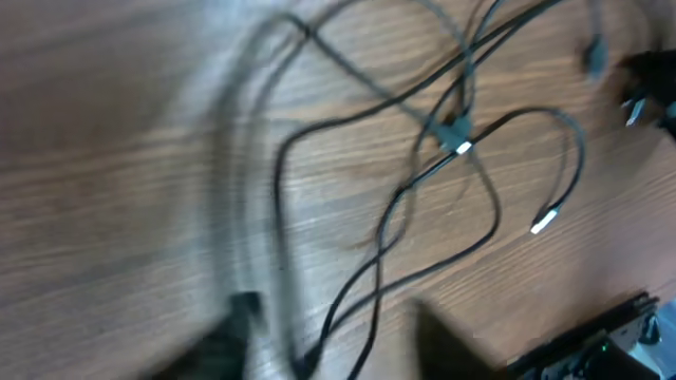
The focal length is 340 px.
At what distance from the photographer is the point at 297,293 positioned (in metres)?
0.272

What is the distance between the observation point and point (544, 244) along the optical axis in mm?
378

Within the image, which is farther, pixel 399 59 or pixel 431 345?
pixel 399 59

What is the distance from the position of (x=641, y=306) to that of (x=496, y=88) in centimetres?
46.1

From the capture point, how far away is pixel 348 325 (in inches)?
12.04

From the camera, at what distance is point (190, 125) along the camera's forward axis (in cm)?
20.0

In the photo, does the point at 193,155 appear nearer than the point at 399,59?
Yes

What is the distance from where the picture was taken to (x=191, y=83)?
193mm

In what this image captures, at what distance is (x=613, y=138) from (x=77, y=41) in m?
0.461

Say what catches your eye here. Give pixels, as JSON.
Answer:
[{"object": "cables", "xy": [455, 143]}]

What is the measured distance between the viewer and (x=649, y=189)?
0.422 m

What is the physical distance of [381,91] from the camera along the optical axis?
0.239 m

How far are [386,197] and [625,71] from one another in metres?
0.276

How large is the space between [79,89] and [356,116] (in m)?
0.158

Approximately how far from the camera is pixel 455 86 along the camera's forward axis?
10.26 inches

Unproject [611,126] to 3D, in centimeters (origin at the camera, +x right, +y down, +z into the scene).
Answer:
(28.1, -6.7, 35.0)

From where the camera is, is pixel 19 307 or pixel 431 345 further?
pixel 19 307

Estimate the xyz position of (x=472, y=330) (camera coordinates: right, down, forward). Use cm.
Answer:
(15.0, 15.7, 38.3)
